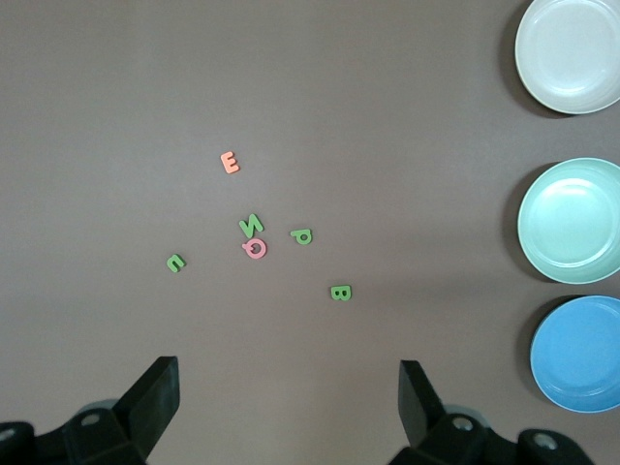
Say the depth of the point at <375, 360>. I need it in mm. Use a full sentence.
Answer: The point at <375, 360> sits 634 mm from the camera.
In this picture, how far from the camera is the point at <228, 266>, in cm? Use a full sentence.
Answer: The distance from the camera to the point at <228, 266> is 62.2 cm.
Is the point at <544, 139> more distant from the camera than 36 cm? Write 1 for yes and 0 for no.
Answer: 1
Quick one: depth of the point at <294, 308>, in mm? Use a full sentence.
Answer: From the viewpoint of this photo, the point at <294, 308> is 627 mm away.
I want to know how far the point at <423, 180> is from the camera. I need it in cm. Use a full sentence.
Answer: The z-distance from the camera to the point at <423, 180> is 60.3 cm.
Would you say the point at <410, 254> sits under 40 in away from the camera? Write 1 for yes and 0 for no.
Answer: 1
